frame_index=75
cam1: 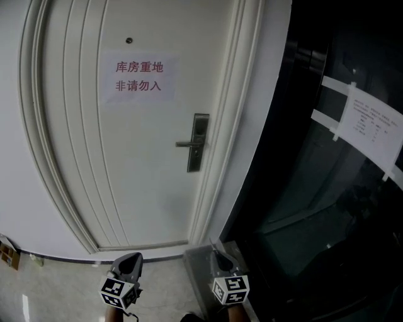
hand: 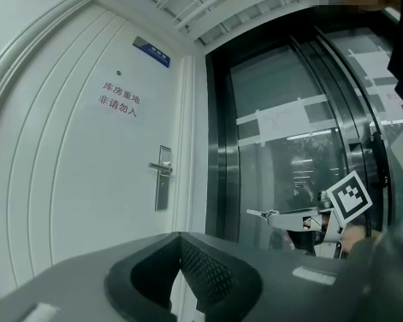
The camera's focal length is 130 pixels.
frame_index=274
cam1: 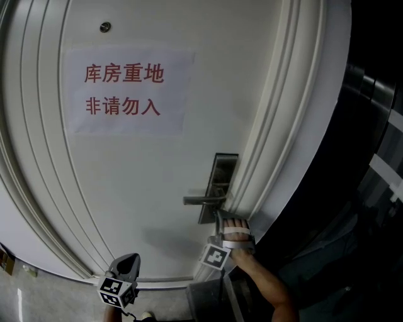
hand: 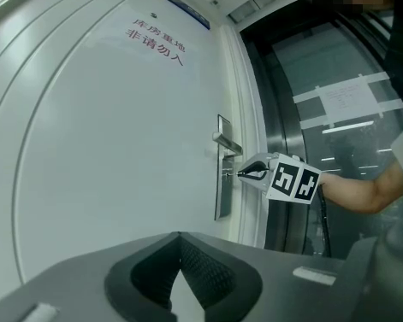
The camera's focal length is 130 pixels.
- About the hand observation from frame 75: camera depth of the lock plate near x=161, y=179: 60cm
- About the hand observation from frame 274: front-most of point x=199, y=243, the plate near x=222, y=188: point x=199, y=243
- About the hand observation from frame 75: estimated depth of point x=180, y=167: 67cm
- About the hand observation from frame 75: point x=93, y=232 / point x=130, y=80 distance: 72cm
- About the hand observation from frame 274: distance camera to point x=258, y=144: 49cm
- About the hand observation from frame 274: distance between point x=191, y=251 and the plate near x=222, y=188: 29cm
